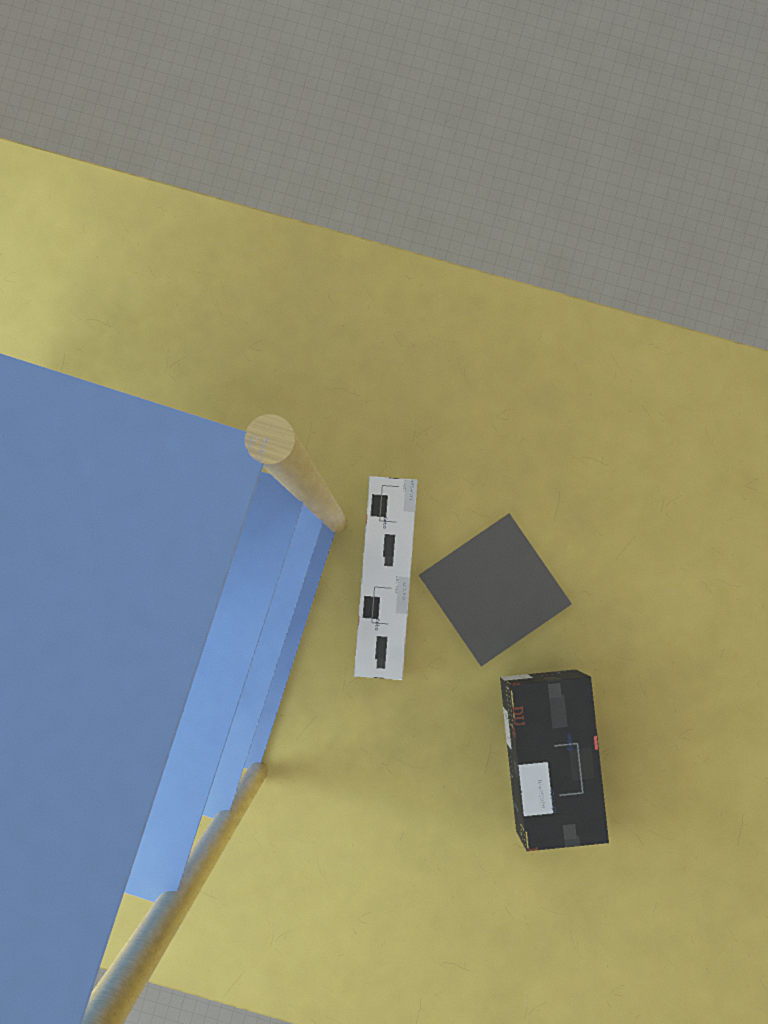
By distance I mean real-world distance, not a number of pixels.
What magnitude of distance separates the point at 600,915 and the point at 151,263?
29.25 inches

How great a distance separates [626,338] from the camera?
1.15 metres

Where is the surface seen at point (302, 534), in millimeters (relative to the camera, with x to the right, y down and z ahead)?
(-61, 17, 904)

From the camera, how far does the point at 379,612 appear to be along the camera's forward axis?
1103 mm

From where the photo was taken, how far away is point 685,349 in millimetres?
1153

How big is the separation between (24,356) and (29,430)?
2.449 ft

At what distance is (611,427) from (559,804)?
1.160ft

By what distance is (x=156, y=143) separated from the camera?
74.56 inches

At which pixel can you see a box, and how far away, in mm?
(385, 578), 1104 mm

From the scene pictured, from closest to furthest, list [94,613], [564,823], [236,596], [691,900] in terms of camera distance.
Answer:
[94,613] → [236,596] → [564,823] → [691,900]

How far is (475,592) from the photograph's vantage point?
113.6 centimetres

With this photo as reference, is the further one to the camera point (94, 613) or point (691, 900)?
point (691, 900)

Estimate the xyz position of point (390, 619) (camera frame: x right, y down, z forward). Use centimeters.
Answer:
(0.6, 9.8, 110.2)

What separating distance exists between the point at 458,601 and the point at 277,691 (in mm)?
188

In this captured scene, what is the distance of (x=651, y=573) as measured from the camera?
44.92 inches

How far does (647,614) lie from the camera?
3.737ft

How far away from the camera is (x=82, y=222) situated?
45.59 inches

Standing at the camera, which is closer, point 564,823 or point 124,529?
point 124,529
